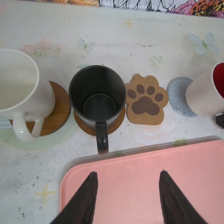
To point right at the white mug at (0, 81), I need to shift 7.5in left and 1.5in up.
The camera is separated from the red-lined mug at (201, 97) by 9.6in.
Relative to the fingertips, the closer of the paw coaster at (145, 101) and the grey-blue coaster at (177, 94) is the paw coaster.
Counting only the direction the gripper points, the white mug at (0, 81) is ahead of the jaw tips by 4.7in.
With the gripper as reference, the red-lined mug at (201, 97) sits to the right.
